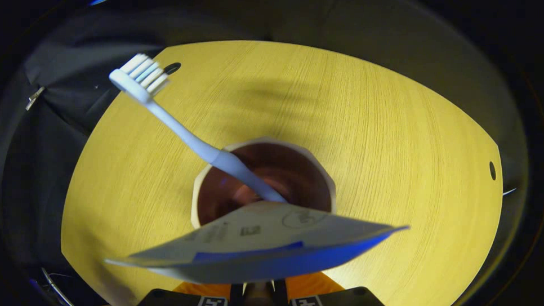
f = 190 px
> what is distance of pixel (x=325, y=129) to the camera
24.8 centimeters
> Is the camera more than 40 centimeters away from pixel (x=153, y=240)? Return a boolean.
false
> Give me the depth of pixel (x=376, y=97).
26.9 centimeters
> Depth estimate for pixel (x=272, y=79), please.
29.5 centimeters
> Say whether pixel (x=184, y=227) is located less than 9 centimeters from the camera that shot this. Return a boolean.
false
